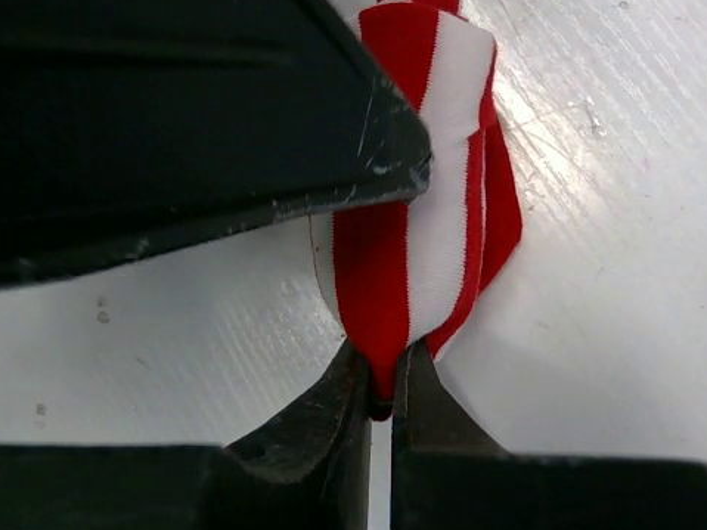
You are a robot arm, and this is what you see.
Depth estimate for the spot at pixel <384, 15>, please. 115 mm
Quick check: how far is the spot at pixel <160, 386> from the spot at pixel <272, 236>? 60 mm
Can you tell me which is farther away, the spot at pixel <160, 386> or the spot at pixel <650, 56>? the spot at pixel <160, 386>
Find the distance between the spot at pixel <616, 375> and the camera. 143 mm
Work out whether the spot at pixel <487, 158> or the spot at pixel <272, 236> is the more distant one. the spot at pixel <272, 236>
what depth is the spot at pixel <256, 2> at 78 mm
